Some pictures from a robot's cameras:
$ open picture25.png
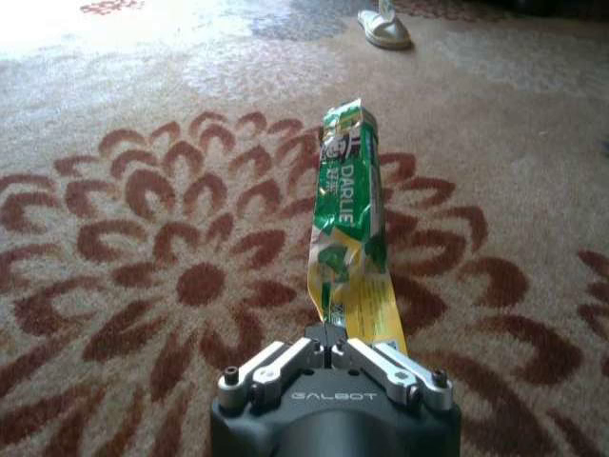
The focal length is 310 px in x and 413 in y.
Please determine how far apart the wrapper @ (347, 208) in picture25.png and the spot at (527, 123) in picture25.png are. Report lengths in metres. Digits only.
0.376
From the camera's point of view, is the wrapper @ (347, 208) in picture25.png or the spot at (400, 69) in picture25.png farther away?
spot at (400, 69) in picture25.png
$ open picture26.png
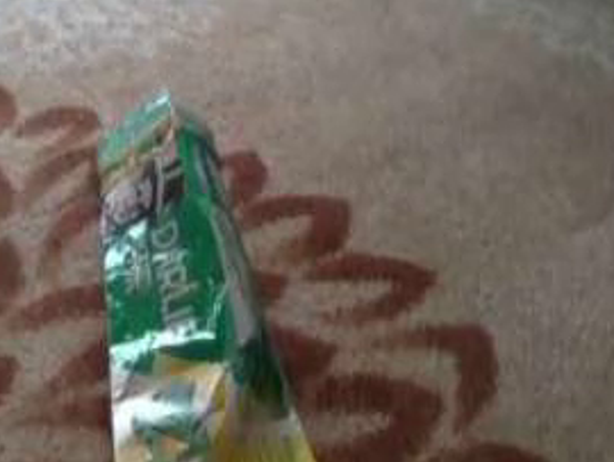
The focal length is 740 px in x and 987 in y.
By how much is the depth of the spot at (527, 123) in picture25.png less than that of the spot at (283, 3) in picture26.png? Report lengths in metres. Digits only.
0.217
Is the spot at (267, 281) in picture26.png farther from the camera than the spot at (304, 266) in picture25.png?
yes
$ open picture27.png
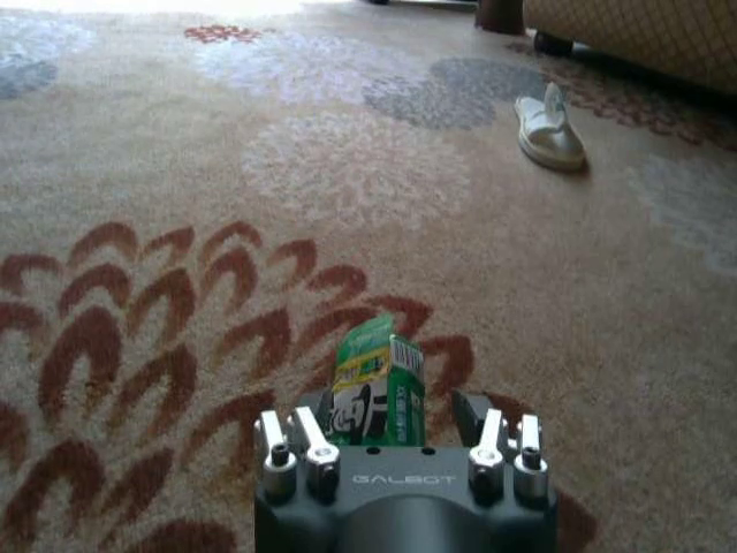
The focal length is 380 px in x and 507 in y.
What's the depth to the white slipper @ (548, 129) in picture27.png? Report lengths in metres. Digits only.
0.615
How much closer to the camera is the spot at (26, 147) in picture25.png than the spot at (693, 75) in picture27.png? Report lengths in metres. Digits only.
0.502
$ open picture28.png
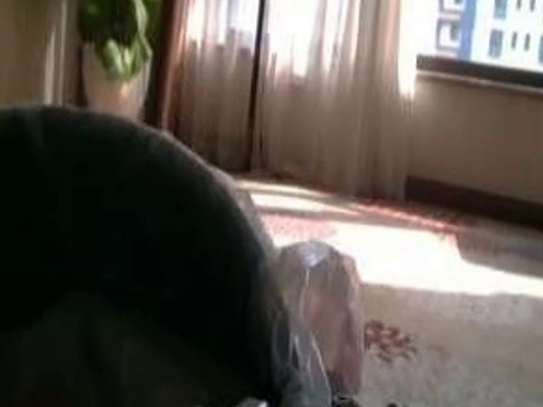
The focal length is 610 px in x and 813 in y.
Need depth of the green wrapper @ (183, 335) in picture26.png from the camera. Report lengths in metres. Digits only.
0.284
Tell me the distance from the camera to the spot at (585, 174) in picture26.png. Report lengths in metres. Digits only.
0.500
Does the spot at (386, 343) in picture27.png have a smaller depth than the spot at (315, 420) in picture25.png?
no
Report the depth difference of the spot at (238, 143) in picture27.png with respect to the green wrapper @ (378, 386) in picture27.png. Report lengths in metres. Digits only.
0.328
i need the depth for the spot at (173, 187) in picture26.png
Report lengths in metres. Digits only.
0.324
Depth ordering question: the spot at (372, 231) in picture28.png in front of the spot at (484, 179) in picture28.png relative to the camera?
yes
